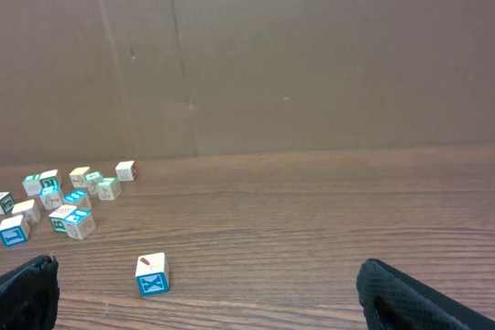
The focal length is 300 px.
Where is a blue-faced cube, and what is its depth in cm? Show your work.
Location: (14, 227)
Endpoints: (10, 217), (17, 244)
Apparent span = √((17 - 10)² + (244 - 217)²) = 28 px
Physical span ≈ 4.1 cm
Distance = focal length × physical span / apparent span = 300 × 4.1 / 28 = 43.9 cm
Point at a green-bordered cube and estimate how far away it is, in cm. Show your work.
Location: (107, 187)
Endpoints: (109, 177), (109, 200)
Apparent span = 200 - 177 = 23 px
Physical span ≈ 4.1 cm
Distance = focal length × physical span / apparent span = 300 × 4.1 / 23 = 53.5 cm
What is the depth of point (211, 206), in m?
0.47
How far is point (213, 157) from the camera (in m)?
0.64
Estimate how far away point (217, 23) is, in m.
0.54
